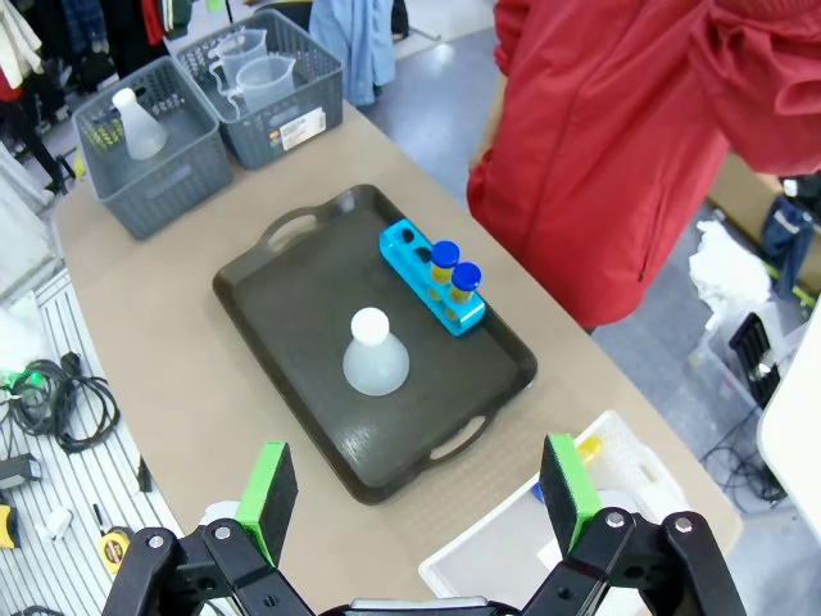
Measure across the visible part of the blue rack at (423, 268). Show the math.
True span: about 17.4 cm
Edges: (389, 227), (474, 325)
Span in the image = sqrt((474 - 389)^2 + (325 - 227)^2) = 130 px
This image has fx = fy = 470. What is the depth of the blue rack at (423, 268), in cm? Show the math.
Depth = focal length * true span / span in the image = 470 * 17.4 / 130 = 62.9 cm
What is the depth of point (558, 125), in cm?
52.6
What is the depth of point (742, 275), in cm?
163.7
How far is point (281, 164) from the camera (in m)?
0.746
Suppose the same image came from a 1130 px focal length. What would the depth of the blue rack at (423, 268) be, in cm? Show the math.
Depth = focal length * true span / span in the image = 1130 * 17.4 / 130 = 151.2 cm
